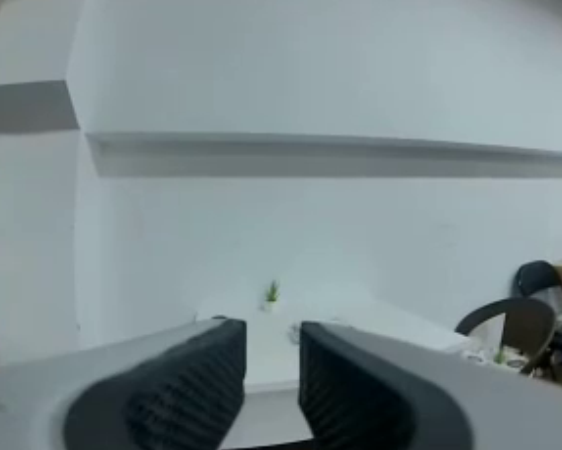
1. What's the distance from my viewpoint to the spot at pixel (x=259, y=188)?
a: 1.29 meters b: 0.89 meters
a
2. Along the viewing direction, how far away is the spot at pixel (x=382, y=120)?
a: 0.51 meters b: 1.23 meters c: 0.79 meters
b
3. Measure how far the spot at pixel (x=382, y=120) and the spot at pixel (x=353, y=149) are from each other.
a: 0.84 meters b: 1.70 meters c: 0.21 meters d: 0.42 meters
c
4. Any idea how far the spot at pixel (x=331, y=147) is from the spot at pixel (x=259, y=188)?
a: 0.23 meters b: 0.69 meters c: 1.18 meters d: 0.40 meters
d
5. What's the depth to the spot at pixel (x=237, y=83)?
a: 1.10 meters b: 1.91 meters
a
6. How far off is the spot at pixel (x=247, y=290) from whoever took this picture?
a: 1.28 meters b: 1.86 meters
a
